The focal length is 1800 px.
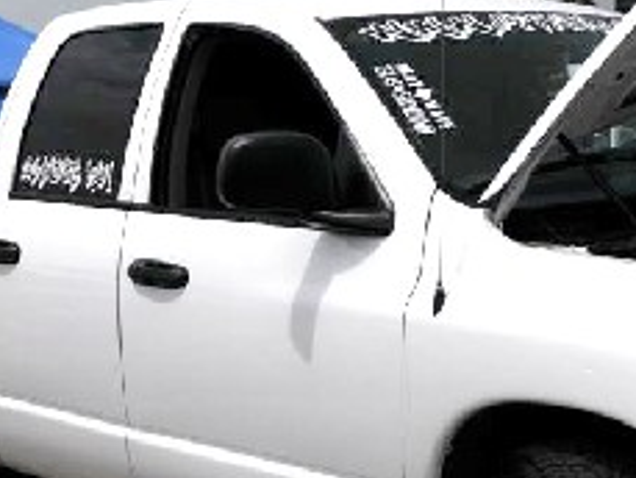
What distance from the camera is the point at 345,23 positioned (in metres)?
4.66

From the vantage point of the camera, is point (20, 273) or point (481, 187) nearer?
point (481, 187)

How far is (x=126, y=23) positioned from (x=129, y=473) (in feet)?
4.34

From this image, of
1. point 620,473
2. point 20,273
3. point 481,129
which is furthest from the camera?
point 20,273

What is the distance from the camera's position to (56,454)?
5186 millimetres

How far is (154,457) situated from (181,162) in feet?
2.63

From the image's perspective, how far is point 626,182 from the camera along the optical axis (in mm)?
4331

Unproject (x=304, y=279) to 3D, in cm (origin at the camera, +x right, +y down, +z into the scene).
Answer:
(-3, 9, 424)

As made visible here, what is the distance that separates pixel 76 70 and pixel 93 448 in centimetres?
115

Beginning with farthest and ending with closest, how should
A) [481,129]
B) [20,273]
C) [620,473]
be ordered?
1. [20,273]
2. [481,129]
3. [620,473]

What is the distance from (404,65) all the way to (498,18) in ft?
1.58

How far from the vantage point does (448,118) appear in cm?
432

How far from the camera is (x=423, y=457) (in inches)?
155

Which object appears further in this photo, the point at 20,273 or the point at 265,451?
the point at 20,273

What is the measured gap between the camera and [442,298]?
12.8ft

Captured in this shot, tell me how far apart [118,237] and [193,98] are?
440 millimetres

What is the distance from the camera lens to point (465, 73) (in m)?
4.51

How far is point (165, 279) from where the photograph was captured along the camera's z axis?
4.65 meters

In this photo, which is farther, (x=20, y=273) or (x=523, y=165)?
(x=20, y=273)

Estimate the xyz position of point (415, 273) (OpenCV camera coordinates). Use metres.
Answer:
(0.21, 0.08, 3.98)

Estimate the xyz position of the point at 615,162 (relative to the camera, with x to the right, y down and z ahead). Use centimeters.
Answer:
(73, -19, 439)

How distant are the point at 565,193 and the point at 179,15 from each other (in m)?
1.41

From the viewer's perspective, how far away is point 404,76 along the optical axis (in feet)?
14.5
